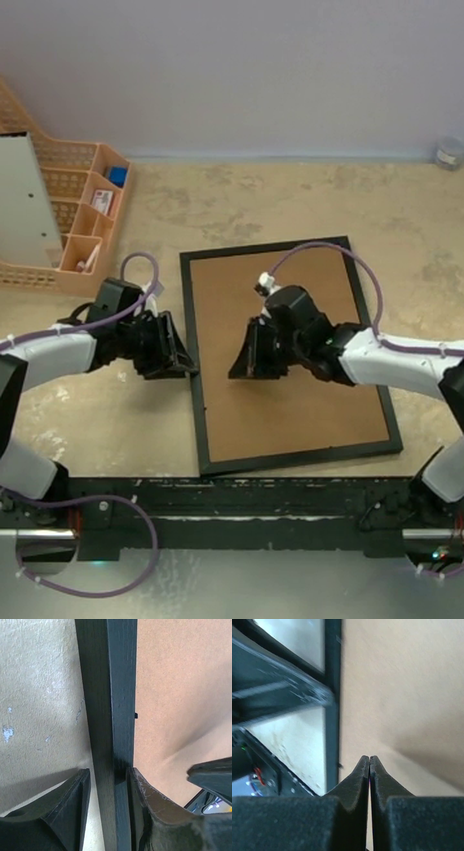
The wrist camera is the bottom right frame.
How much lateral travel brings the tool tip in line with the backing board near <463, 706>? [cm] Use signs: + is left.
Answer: -5.4
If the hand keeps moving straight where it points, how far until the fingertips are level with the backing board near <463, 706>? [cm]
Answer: 0.8
